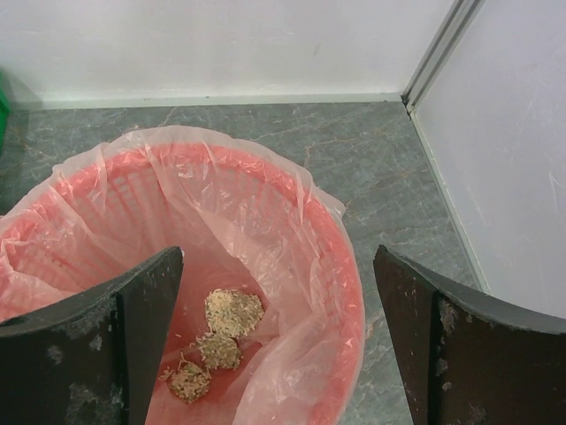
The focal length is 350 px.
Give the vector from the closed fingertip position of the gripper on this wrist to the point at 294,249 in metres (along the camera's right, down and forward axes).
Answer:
(0.013, 0.013, 0.148)

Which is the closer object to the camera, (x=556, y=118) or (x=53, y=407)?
(x=53, y=407)

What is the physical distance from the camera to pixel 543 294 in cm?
45.0

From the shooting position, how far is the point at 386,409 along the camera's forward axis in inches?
16.07

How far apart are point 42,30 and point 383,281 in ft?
1.903

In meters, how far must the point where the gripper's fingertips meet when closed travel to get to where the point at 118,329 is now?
0.072

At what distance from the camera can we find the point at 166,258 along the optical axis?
0.133 meters

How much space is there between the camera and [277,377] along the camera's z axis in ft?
0.738

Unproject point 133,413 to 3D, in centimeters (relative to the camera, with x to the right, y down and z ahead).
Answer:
(-4.4, 5.9, 10.1)

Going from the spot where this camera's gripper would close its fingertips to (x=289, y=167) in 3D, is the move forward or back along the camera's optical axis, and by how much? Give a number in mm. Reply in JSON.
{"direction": "forward", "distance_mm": 135}

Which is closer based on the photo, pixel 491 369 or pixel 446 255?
pixel 491 369

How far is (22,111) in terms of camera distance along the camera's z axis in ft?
1.788

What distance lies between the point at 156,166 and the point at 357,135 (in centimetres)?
41.3

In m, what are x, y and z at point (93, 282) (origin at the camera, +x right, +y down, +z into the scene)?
(-0.162, 0.059, 0.295)

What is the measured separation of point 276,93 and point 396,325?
57.2 centimetres

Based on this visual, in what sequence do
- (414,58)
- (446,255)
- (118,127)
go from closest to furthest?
(446,255), (118,127), (414,58)

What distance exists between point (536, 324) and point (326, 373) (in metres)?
0.172

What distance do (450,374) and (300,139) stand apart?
1.728 feet

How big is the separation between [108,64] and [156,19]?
0.114 m

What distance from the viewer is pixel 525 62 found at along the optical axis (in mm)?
449

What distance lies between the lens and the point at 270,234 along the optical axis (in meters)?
0.310

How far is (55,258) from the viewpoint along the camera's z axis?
0.256m

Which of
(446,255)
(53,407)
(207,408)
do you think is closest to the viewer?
(53,407)

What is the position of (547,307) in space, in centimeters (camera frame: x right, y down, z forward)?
(34.8, 12.3, 44.6)

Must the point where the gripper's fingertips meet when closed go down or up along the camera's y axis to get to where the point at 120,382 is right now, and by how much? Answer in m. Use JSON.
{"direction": "down", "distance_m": 0.028}

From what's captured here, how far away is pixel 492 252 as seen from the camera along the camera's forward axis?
0.531 metres
